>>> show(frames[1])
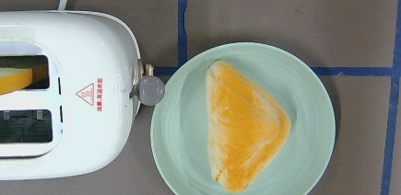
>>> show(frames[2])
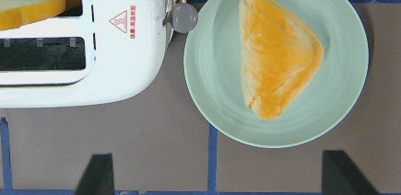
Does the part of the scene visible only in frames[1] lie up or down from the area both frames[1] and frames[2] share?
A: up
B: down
A
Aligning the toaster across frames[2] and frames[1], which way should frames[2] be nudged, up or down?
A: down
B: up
A
